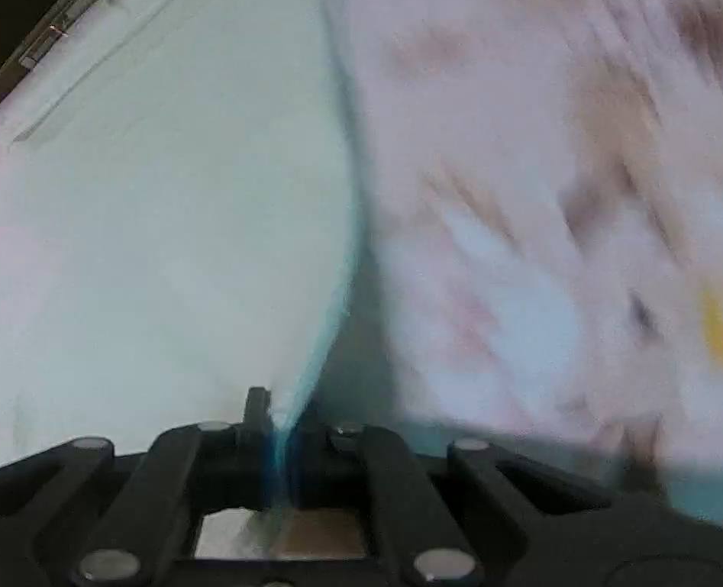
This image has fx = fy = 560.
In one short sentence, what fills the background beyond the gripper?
Pale, sheet-like surfaces seen close up fill most of the background, with a small dark area in the top left corner.
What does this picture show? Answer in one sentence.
A black gripper at the bottom appears to pinch the edge of a pale greenish sheet, beside a blurry pinkish surface with brown, white and yellow patches.
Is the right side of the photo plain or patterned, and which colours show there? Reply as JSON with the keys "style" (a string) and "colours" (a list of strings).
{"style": "patterned", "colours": ["pale pink", "brown", "white", "yellow"]}
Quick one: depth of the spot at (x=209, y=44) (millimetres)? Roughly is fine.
Roughly 345 millimeters.
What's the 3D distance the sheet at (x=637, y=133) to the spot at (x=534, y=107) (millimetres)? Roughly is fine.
Just about 38 millimeters.
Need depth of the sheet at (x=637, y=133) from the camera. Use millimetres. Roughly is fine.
Approximately 149 millimeters.
